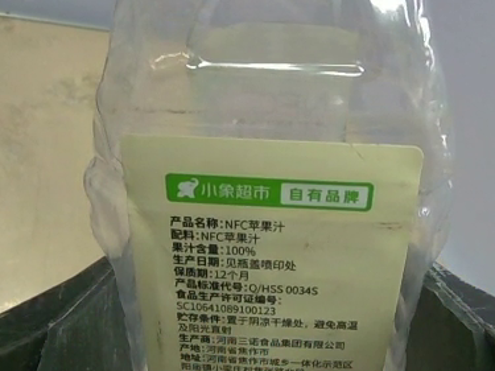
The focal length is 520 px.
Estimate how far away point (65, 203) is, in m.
0.516
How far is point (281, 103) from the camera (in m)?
0.094
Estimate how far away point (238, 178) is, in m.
0.089
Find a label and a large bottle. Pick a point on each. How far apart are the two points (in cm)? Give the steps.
Label: pixel (268, 275), depth ≈ 9.8 cm
Large bottle: pixel (271, 127), depth ≈ 9.3 cm
Difference in the image plane ≈ 2.7 cm
Depth difference = 9.8 - 9.3 = 0.5 cm
Straight-line distance = sqrt(difference in the image plane^2 + depth difference^2) = sqrt(2.7^2 + 0.5^2) = 2.7 cm
